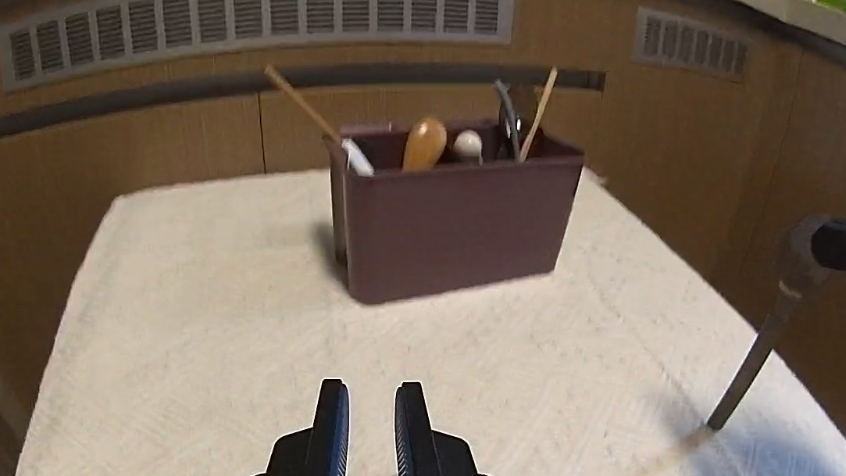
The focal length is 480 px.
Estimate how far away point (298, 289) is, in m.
0.362
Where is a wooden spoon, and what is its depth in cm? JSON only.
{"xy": [429, 138], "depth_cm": 34.9}
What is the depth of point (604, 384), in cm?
28.1
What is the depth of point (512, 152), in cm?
37.3
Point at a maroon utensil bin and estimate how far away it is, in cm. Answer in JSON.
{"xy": [451, 227], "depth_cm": 32.5}
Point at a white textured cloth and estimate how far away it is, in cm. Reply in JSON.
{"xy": [208, 318], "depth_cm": 33.0}
